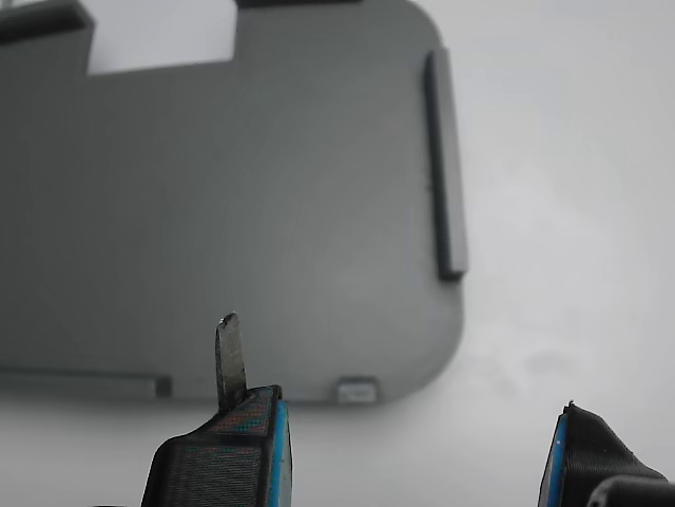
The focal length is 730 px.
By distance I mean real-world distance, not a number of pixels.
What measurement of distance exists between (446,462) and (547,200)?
0.407 feet

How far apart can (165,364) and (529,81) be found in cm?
21.1

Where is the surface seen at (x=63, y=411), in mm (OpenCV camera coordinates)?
(-134, 66, 311)

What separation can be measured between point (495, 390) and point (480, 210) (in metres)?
0.079

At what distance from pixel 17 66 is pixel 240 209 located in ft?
0.461

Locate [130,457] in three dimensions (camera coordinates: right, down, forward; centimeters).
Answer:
(-9.9, 8.5, 30.6)

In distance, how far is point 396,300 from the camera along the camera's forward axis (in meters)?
0.263

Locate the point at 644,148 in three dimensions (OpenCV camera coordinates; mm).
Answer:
(142, -59, 319)

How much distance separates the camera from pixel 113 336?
27.1 cm

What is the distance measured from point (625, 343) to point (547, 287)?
1.77 inches

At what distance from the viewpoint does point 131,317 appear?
0.892ft

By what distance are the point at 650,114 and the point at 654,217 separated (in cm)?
5.3

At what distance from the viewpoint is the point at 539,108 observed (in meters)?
0.326

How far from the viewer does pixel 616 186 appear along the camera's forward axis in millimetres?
316

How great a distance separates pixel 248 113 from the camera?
0.928 ft

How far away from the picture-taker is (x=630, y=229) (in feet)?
1.024

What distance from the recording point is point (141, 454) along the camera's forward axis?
0.306 m

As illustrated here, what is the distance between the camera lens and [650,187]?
1.035ft
